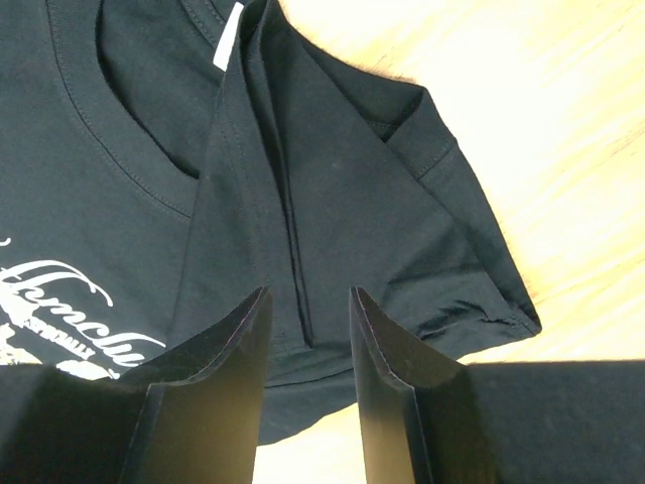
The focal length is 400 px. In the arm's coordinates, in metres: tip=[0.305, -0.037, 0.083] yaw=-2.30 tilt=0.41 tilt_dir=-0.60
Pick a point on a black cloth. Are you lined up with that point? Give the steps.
Black cloth: pixel (337, 184)
Going straight down, the gripper lands at: (320, 223)
Gap right in the image ≈ 0.009 m
Gap up in the image ≈ 0.021 m
Image right, in the arm's axes = (cos(yaw), sin(yaw)) = (cos(-2.30), sin(-2.30)) = (-0.666, -0.746)
Image up, in the arm's axes = (-sin(yaw), cos(yaw)) = (0.746, -0.666)
Move = gap right × image right + gap up × image up = 0.009 × (-0.666, -0.746) + 0.021 × (0.746, -0.666) = (0.010, -0.021) m
Target = tip + move = (0.305, -0.037) + (0.010, -0.021) = (0.315, -0.058) m
Distance to move = √(0.010² + (-0.021)²) = 0.023 m
Lined up (within 0.02 m)? 0.023 ≥ 0.02, so no
